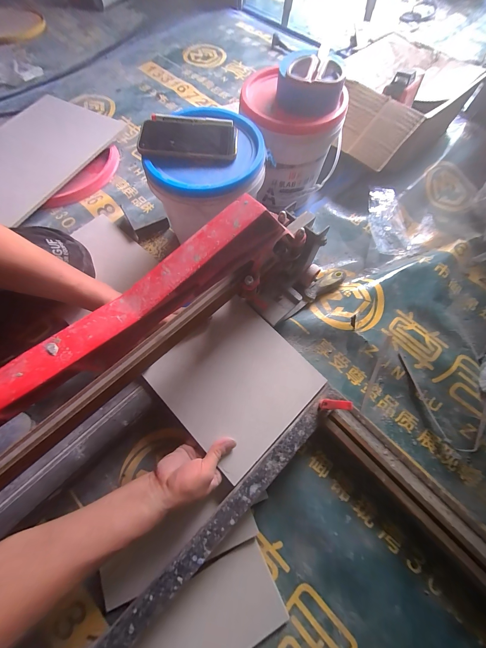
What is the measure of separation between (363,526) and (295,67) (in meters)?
0.79

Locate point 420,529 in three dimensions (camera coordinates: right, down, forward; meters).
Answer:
(0.280, 0.325, 0.371)

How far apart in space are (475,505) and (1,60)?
68.47 inches

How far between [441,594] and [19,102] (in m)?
1.53

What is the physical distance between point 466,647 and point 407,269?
2.006 ft

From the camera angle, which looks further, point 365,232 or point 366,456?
point 365,232

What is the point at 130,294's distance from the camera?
238 millimetres

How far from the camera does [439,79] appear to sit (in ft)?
2.20

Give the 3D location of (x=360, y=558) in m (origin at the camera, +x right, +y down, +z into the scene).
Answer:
(0.179, 0.357, 0.358)

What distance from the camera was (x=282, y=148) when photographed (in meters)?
0.46

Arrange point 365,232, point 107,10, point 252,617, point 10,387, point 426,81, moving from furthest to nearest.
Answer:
point 107,10 > point 426,81 > point 365,232 > point 252,617 > point 10,387

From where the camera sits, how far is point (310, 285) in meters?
0.53

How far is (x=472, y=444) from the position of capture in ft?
1.35

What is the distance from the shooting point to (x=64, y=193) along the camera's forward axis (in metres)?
0.60

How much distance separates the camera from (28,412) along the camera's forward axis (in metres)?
0.43

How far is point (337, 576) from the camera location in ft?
1.15

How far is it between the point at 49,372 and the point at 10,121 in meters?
0.97

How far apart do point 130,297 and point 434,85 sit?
1.04 meters

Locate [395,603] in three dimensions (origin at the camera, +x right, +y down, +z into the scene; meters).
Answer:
(0.222, 0.407, 0.342)

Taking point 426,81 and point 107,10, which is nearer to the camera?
point 426,81

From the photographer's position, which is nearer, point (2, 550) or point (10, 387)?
point (10, 387)

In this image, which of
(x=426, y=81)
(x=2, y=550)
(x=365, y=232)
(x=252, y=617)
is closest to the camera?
(x=2, y=550)

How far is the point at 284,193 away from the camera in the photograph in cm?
55.2
